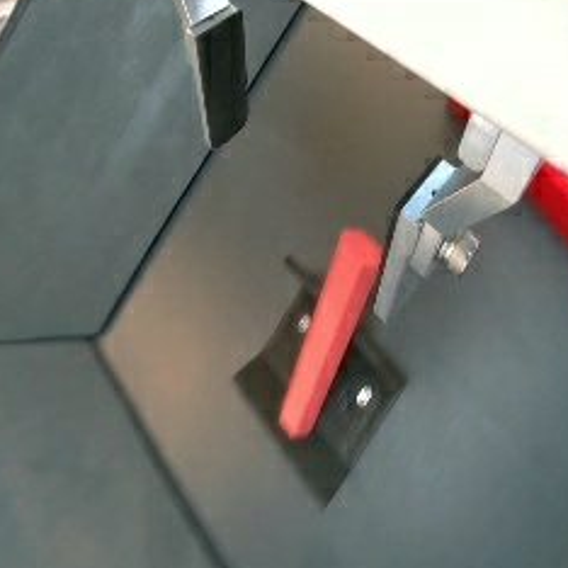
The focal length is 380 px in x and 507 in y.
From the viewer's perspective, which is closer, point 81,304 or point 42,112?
point 42,112

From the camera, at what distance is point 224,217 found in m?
0.43

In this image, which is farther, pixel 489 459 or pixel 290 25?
pixel 290 25

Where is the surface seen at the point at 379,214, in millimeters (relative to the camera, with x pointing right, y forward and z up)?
(94, 370, 51)

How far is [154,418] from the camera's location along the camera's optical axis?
0.43 m

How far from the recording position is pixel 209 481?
0.40 metres

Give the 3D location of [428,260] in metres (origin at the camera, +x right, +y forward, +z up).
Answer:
(0.042, 0.110, 0.005)

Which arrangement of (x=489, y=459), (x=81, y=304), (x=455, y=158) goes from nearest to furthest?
(x=489, y=459)
(x=455, y=158)
(x=81, y=304)

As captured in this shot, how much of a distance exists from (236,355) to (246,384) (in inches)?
1.88

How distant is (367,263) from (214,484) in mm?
252

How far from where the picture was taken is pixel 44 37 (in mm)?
375

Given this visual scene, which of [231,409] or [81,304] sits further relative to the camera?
[81,304]

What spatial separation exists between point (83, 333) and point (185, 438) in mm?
166

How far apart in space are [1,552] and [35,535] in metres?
0.03

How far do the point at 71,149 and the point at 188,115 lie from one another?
12.8 centimetres

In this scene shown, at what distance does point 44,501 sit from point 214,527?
0.17m

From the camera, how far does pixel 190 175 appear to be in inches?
17.30

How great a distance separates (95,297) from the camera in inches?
17.74

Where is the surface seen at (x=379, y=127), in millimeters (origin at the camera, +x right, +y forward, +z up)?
(97, 380, 119)

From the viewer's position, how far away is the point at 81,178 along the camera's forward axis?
1.359 feet

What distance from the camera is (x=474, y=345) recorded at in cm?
32.9

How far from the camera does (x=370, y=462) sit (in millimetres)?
346

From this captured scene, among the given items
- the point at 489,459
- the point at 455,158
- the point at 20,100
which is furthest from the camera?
the point at 20,100
